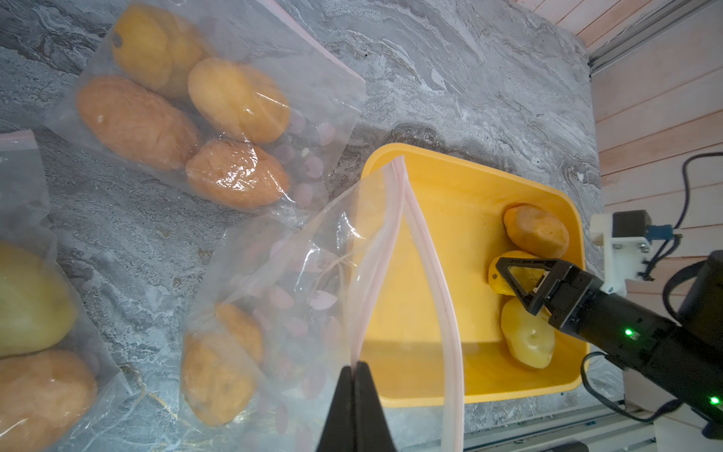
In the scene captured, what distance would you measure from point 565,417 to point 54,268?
661mm

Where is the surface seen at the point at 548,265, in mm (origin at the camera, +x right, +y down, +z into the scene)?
(250, 41, 325)

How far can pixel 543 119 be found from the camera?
480 mm

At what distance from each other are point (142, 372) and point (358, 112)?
13.71 inches

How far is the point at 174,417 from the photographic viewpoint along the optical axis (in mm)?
231

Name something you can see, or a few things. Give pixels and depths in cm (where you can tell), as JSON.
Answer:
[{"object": "pale smooth potato", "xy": [528, 338], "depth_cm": 34.2}, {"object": "pink zip strip", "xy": [396, 203]}]

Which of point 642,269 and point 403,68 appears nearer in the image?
point 642,269

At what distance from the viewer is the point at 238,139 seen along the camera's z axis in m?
0.225

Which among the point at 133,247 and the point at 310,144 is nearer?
the point at 133,247

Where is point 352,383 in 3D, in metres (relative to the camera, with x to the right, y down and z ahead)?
(-0.001, 0.046, 0.082)

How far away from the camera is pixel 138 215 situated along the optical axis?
240mm

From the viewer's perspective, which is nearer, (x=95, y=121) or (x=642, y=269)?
(x=95, y=121)

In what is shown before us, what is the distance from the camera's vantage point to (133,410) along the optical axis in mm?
221

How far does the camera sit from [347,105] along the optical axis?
333 millimetres

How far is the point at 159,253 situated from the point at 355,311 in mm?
235

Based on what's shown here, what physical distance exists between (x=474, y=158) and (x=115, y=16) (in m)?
0.464

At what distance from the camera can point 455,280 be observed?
14.03 inches

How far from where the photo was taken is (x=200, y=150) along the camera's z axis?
223 mm
